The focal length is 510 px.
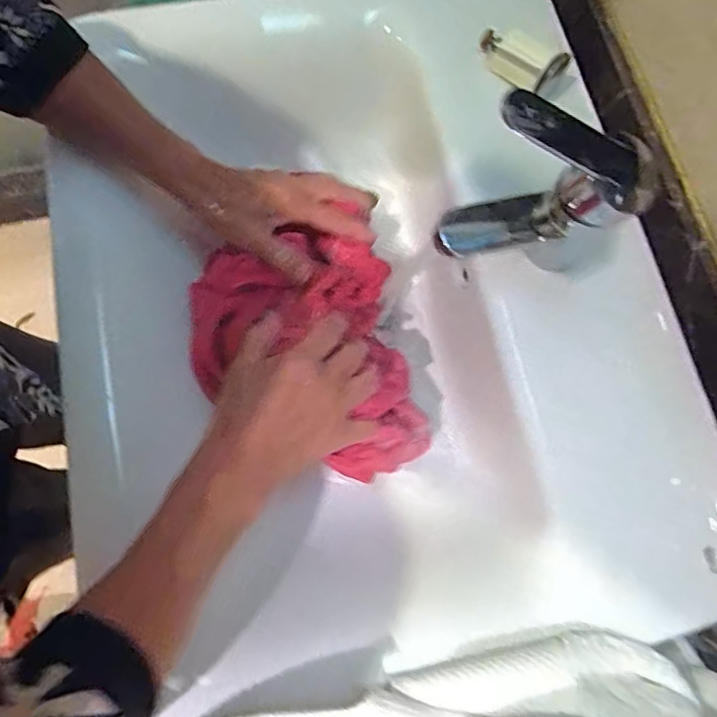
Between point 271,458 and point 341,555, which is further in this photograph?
point 341,555

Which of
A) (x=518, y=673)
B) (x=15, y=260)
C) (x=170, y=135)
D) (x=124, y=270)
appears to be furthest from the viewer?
(x=15, y=260)

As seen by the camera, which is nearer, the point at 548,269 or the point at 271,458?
the point at 271,458

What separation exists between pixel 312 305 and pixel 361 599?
203mm

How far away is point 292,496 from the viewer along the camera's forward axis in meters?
0.422

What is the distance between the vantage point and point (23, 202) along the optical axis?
1079 millimetres

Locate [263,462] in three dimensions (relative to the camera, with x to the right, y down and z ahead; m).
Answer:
(-0.059, 0.063, 0.315)

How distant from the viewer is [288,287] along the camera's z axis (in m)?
0.367

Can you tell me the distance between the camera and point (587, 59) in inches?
16.40

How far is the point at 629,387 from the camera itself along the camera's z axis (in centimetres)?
39.1

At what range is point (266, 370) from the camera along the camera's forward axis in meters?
0.329

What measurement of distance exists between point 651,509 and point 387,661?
0.695ft

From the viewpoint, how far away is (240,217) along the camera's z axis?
361 millimetres

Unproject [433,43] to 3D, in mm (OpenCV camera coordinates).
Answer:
(65, -276, 431)

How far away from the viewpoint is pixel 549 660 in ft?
1.035

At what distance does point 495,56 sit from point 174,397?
1.250 feet

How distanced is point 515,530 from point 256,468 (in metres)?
0.206

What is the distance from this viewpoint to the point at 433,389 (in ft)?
1.606

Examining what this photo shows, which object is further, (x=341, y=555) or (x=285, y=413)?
(x=341, y=555)

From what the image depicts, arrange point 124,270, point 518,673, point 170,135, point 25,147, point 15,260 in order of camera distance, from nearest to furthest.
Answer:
point 518,673, point 170,135, point 124,270, point 25,147, point 15,260

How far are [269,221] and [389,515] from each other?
24.7cm

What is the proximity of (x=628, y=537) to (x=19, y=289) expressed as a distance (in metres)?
1.319

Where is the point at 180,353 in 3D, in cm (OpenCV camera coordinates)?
(-13.9, -0.4, 39.3)
